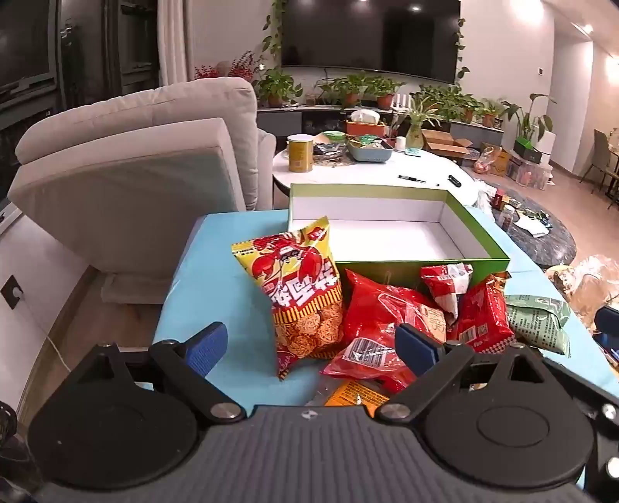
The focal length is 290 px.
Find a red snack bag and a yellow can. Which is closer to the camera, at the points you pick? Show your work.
Red snack bag: at (448, 281), depth ≈ 27.8 cm
Yellow can: at (300, 144), depth ≈ 86.7 cm
Depths: 27.8 < 86.7
Answer: red snack bag
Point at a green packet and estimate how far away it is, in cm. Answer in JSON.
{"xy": [536, 318], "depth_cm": 22.5}
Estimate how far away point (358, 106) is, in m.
2.144
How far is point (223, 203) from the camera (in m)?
0.516
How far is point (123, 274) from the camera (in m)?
0.787
